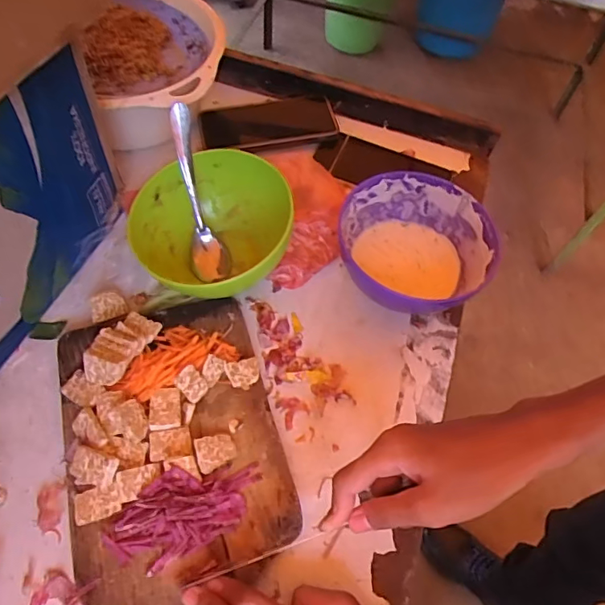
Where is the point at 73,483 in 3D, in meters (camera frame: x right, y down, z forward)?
(-0.180, 0.143, 0.389)

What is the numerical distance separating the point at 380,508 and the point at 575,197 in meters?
1.502

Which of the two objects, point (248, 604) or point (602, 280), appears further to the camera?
point (602, 280)

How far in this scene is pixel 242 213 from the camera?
1.721ft

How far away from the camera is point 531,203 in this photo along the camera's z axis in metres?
1.556

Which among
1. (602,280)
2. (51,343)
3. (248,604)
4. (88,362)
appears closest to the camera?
(248,604)

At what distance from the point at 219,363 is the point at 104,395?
0.098 meters

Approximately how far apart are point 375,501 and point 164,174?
14.04 inches

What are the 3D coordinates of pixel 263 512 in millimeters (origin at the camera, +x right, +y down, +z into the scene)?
(-30, 164, 386)

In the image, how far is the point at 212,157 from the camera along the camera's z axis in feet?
1.599

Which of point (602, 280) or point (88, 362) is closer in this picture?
point (88, 362)

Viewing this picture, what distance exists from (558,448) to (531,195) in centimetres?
148.4

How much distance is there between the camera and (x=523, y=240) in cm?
149.0

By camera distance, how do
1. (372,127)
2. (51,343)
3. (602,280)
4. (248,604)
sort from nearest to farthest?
(248,604)
(51,343)
(372,127)
(602,280)

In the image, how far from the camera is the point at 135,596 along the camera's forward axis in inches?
13.75

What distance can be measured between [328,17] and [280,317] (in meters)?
1.688

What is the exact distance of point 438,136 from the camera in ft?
2.072

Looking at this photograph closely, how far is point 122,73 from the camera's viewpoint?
56.1cm

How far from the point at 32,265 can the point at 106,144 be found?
0.211 metres

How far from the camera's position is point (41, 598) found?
1.165 ft

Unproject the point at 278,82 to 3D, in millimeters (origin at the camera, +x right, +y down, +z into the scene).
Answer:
(-31, -287, 647)

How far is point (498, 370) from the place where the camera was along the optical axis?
129.1 centimetres

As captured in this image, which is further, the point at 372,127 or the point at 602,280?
the point at 602,280
